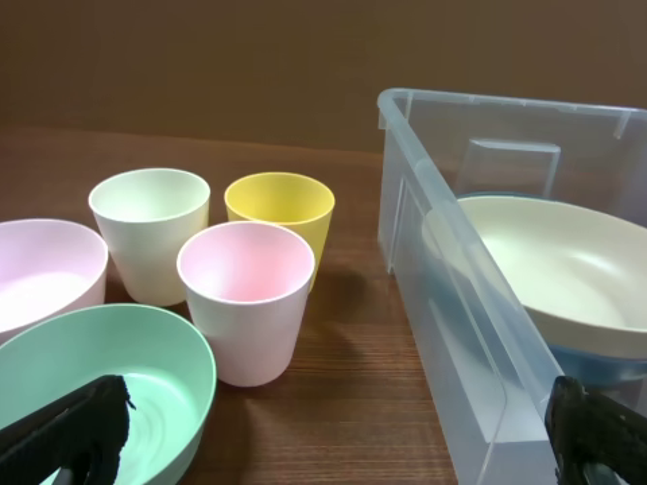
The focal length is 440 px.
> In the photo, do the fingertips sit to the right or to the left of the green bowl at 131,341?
right
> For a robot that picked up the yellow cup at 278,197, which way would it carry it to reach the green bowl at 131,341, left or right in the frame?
left
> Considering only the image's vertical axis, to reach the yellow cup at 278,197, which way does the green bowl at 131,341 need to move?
up
